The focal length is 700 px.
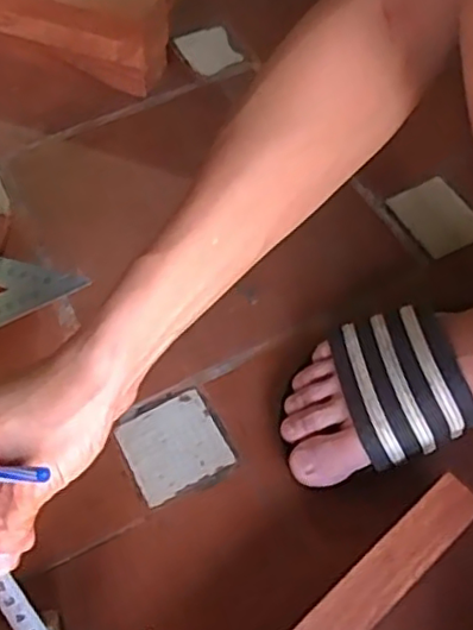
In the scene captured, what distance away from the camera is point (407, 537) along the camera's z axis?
18.02 inches

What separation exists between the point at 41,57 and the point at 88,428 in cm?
48.1

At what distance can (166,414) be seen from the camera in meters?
0.548

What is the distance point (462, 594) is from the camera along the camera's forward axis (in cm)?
50.3

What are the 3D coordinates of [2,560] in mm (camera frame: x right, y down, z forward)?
(-125, 127, 385)

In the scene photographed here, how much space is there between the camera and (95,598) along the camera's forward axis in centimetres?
48.2

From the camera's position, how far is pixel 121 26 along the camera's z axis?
2.129 feet

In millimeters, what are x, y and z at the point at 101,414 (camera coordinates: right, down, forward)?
(-71, 49, 370)

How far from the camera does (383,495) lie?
20.33 inches

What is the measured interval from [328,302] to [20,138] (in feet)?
1.155

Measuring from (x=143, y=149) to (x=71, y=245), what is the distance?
5.30 inches

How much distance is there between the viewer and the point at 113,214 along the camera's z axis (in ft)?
2.110

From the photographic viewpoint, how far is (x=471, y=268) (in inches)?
24.11

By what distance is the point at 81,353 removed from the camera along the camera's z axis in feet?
1.199

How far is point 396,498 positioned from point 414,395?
78mm

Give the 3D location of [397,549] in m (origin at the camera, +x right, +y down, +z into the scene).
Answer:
(0.094, 0.136, 0.454)

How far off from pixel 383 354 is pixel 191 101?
0.356 meters
